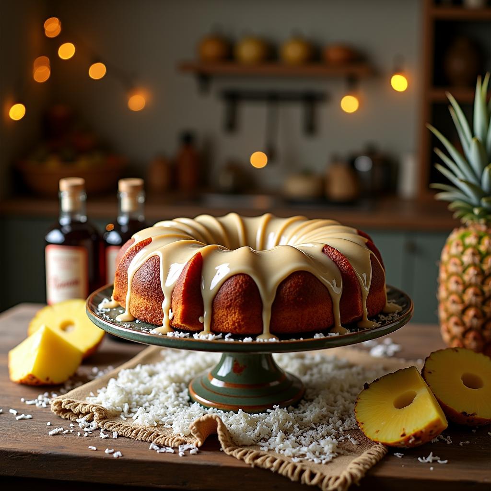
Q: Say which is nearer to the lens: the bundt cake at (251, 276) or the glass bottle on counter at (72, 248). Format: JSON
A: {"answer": "bundt cake"}
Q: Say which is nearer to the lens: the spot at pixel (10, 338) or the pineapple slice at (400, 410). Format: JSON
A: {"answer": "pineapple slice at (400, 410)"}
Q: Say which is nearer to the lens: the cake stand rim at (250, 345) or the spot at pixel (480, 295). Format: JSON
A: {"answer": "cake stand rim at (250, 345)"}
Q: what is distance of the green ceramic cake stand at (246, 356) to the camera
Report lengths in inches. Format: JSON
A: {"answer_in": 39.5}
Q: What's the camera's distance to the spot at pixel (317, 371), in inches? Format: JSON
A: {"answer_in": 42.4}
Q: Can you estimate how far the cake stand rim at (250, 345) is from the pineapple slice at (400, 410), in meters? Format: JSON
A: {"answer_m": 0.148}
